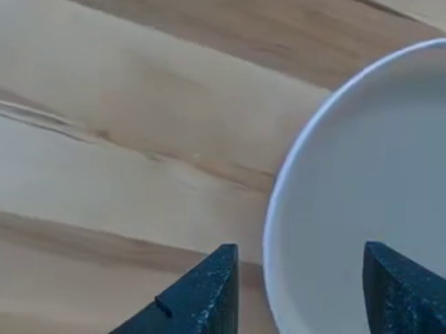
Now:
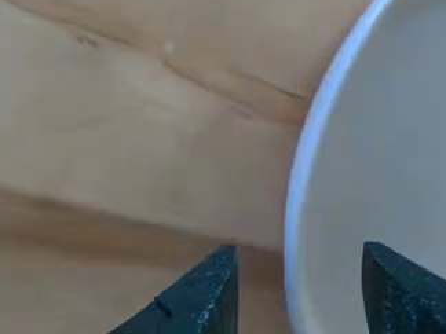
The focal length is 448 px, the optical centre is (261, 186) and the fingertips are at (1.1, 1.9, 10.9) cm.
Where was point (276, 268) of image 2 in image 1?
[260, 276]
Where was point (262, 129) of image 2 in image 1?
[251, 196]
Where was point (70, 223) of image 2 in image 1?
[148, 252]
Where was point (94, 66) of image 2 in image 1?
[158, 171]
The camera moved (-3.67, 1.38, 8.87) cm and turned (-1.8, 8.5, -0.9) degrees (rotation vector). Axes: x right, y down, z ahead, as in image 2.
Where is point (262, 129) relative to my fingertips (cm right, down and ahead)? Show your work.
Same point in image 1: (251, 196)
Lens distortion: small
With the camera's turn undone = (251, 196) rotated by (1.8, -8.5, 0.9) degrees = (184, 181)
Disparity in x = 184 - 262 = -78 px
Pixels from centre = 184 - 261 = -77 px
Depth = (focal length * move right - pixels from centre * move ahead) / disparity = (448 * (-3.67) - (-77) * 8.87) / (-78) = (-1644.16 - (-682.99)) / (-78) = -961.17 / (-78) = 12.3 cm
Right of the camera = (x - centre x) * depth / focal length = (262 - 261) * 12.3 / 448 = 0.0 cm
Down from the camera = (y - centre y) * depth / focal length = (129 - 186) * 12.3 / 448 = -1.6 cm
From the fingertips = (right, down, depth) - fingertips = (0.0, -1.6, 12.3) - (1.1, 1.9, 10.9) = (-1.1, -3.5, 1.4) cm
Between the fingers? no
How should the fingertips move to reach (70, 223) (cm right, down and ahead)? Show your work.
Same point in image 1: (148, 252)
Lens distortion: small
With the camera's turn undone = (148, 252) rotated by (1.8, -8.5, 0.9) degrees = (74, 238)
Disparity in y = 238 - 223 = 15 px
Pixels from centre = 238 - 186 = 52 px
Depth = (focal length * move down - pixels from centre * move ahead) / disparity = (448 * 1.38 - 52 * 8.87) / 15 = (618.24 - 461.24) / 15 = 157 / 15 = 10.5 cm
Right of the camera = (x - centre x) * depth / focal length = (70 - 261) * 10.5 / 448 = -4.5 cm
Down from the camera = (y - centre y) * depth / focal length = (223 - 186) * 10.5 / 448 = 0.9 cm
From the fingertips = (right, down, depth) - fingertips = (-4.5, 0.9, 10.5) - (1.1, 1.9, 10.9) = (-5.6, -1.0, -0.4) cm
Between the fingers? no
